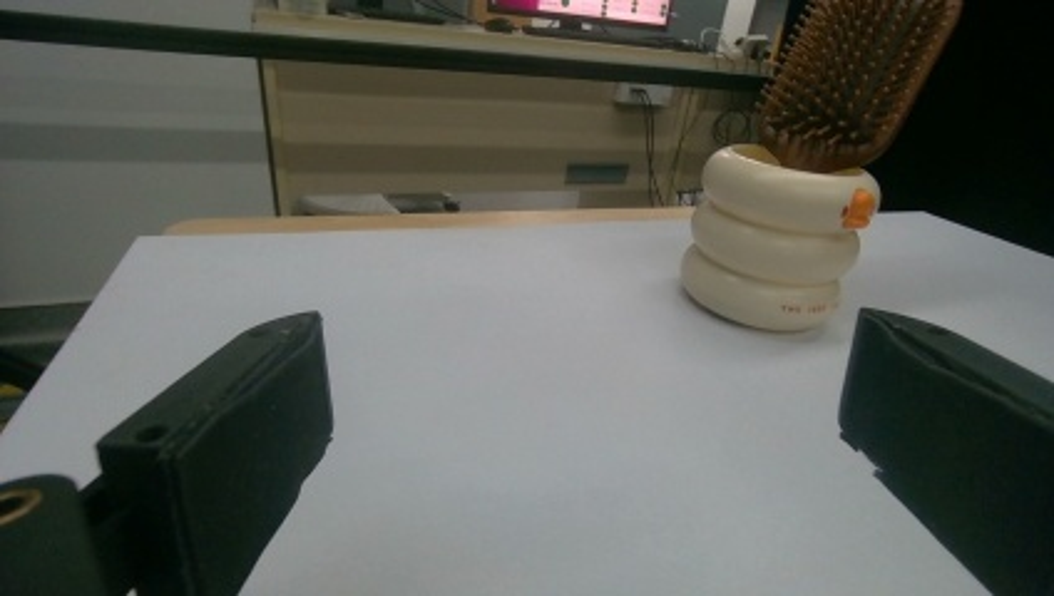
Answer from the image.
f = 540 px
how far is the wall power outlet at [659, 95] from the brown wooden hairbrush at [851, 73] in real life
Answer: Close to 1366 millimetres.
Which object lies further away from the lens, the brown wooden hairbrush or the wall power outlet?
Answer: The wall power outlet is deeper.
